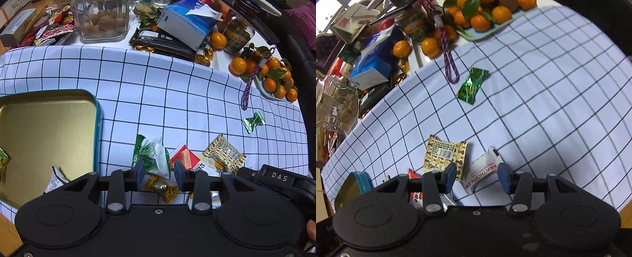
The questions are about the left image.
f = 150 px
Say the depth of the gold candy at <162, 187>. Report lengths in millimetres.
roughly 198 mm

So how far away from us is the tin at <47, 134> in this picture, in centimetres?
roughly 20.1 cm

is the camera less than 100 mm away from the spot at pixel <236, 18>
no

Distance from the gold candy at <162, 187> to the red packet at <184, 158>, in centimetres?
roughly 5.5 cm

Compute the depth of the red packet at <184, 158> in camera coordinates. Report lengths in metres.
roughly 0.218 m

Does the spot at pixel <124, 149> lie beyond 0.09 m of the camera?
yes

